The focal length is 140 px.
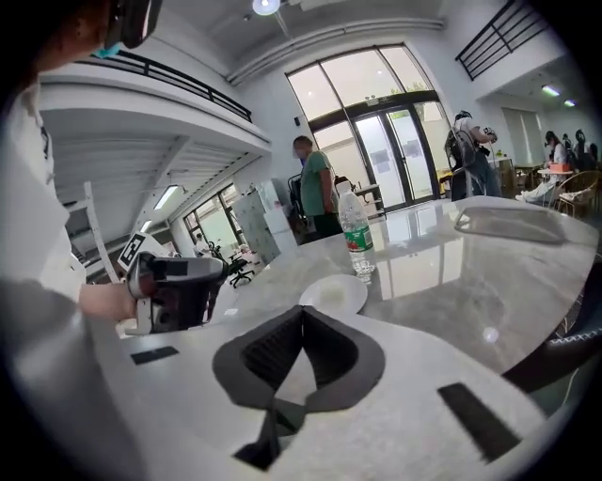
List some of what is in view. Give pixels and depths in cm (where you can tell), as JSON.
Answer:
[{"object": "plate", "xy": [334, 294], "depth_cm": 31.7}, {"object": "person", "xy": [315, 193]}]

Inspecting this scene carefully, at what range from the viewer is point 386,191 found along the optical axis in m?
3.065

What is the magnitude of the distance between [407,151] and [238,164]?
4.332 m

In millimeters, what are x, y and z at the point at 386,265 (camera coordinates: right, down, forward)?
(220, 76, 337)

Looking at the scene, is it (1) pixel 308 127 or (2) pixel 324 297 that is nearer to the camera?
(2) pixel 324 297

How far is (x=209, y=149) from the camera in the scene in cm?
233.2

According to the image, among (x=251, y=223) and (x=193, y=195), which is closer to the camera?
(x=251, y=223)

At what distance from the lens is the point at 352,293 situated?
29.3 centimetres

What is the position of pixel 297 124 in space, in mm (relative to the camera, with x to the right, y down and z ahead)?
(-108, -2627, 2804)

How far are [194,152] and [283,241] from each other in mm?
2681

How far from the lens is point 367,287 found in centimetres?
29.6

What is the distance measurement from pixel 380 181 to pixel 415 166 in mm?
989

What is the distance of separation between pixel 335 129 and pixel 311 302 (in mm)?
3802

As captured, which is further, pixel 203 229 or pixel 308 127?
pixel 203 229

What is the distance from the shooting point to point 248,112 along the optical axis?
2864mm

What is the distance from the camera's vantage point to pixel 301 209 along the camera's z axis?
10.034 ft

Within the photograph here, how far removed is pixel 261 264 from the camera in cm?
365.6

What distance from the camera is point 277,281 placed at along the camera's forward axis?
1.574 feet
